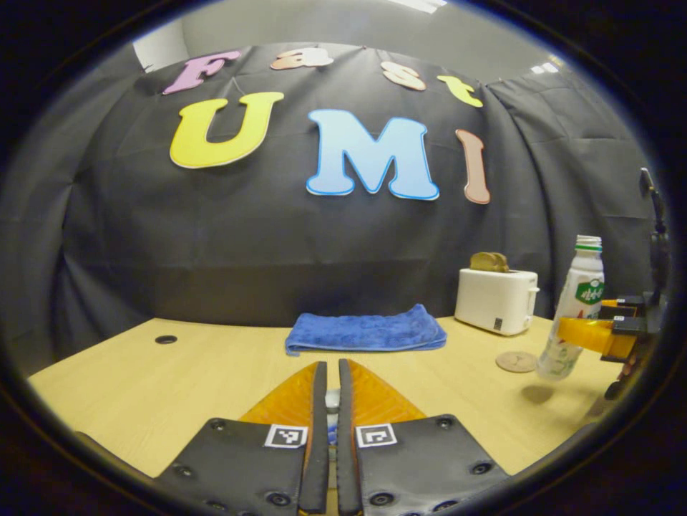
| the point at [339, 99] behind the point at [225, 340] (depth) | 12 cm |
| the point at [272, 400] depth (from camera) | 8 cm |
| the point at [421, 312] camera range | 57 cm |
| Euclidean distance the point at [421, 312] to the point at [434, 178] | 46 cm |
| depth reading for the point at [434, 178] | 64 cm |
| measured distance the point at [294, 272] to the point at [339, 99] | 66 cm |
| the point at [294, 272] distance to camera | 58 cm |
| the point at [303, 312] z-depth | 60 cm |
